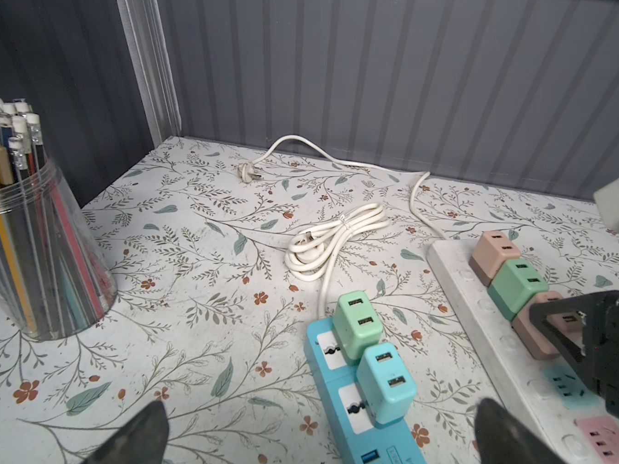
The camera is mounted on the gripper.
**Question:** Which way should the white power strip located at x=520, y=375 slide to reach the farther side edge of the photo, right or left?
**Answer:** Left

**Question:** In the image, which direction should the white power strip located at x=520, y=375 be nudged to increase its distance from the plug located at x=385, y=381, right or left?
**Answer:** Right

